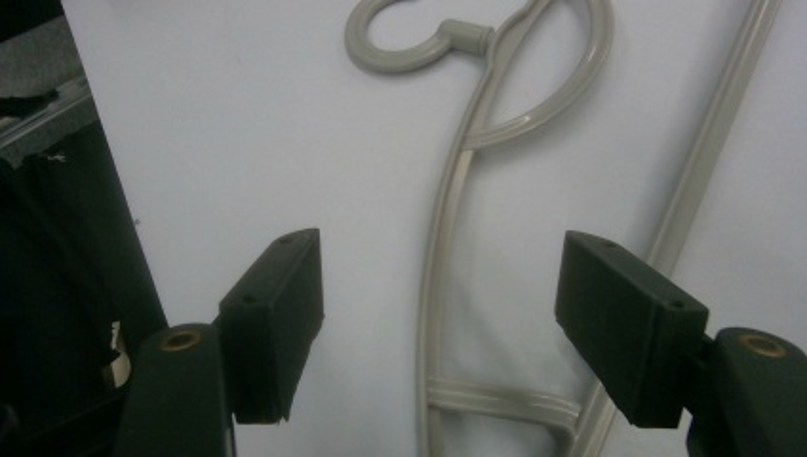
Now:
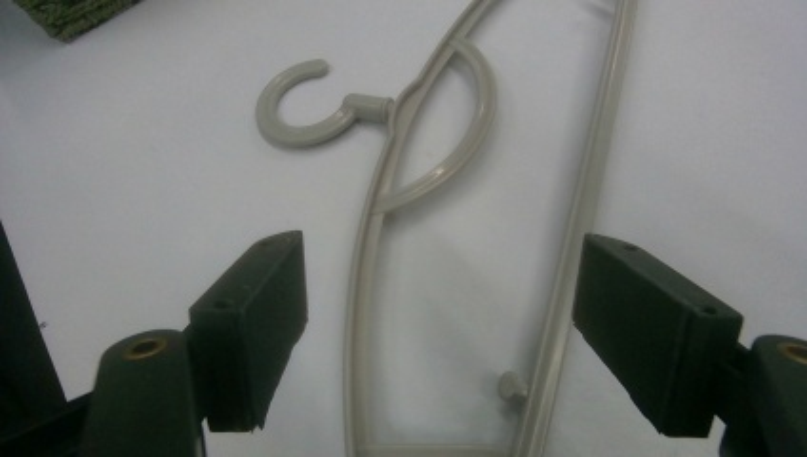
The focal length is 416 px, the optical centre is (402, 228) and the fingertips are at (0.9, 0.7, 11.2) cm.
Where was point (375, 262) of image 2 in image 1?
[459, 200]
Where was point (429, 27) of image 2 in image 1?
out of view
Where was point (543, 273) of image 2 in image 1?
[640, 230]
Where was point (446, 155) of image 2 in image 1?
[542, 99]
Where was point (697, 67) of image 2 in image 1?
out of view
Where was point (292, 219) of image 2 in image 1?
[374, 149]
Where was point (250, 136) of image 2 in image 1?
[337, 55]
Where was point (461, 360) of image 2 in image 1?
[536, 311]
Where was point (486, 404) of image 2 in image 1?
[558, 356]
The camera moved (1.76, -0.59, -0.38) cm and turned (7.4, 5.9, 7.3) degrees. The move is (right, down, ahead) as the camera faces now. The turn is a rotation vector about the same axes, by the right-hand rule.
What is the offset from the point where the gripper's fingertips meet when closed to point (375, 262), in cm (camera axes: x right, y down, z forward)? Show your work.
In image 1: (459, 200)
Lens distortion: small
Corrected for the turn = (459, 200) rotated by (-7.4, -5.9, -7.3) degrees = (415, 249)
Disparity in x = 415 - 375 = 40 px
Pixels from centre = 415 - 402 = 13 px
Depth = (focal length * move right - pixels from centre * move ahead) / disparity = (416 * 1.76 - 13 * (-0.38)) / 40 = (732.16 - (-4.94)) / 40 = 737.1 / 40 = 18.4 cm
Right of the camera = (x - centre x) * depth / focal length = (375 - 402) * 18.4 / 416 = -1.2 cm
Down from the camera = (y - centre y) * depth / focal length = (262 - 228) * 18.4 / 416 = 1.5 cm
From the fingertips = (right, down, depth) - fingertips = (-1.2, 1.5, 18.4) - (0.9, 0.7, 11.2) = (-2.1, 0.8, 7.2) cm
Between the fingers? no
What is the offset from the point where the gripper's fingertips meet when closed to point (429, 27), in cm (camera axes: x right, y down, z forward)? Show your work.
In image 1: out of view, so can't triangulate
Depth: about 25.4 cm
Right of the camera = (x - centre x) * depth / focal length = (429 - 402) * 25.4 / 416 = 1.6 cm
Down from the camera = (y - centre y) * depth / focal length = (27 - 228) * 25.4 / 416 = -12.3 cm
From the fingertips = (right, down, depth) - fingertips = (1.6, -12.3, 25.4) - (0.9, 0.7, 11.2) = (0.7, -13.0, 14.2) cm
Between the fingers? no
